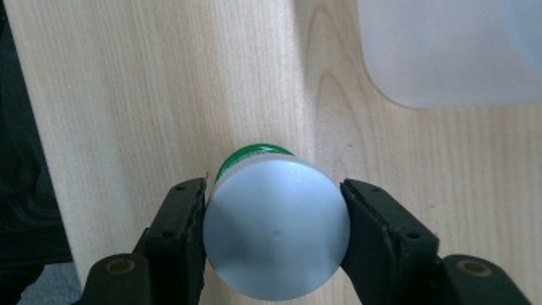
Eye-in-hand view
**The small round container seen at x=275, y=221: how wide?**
3.8 centimeters

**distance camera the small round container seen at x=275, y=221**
8.9 centimeters

